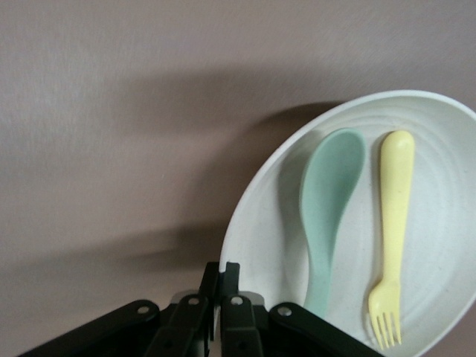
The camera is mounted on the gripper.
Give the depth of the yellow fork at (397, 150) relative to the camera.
Approx. 16.8 cm.

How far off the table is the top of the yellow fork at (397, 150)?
Approx. 2.0 cm.

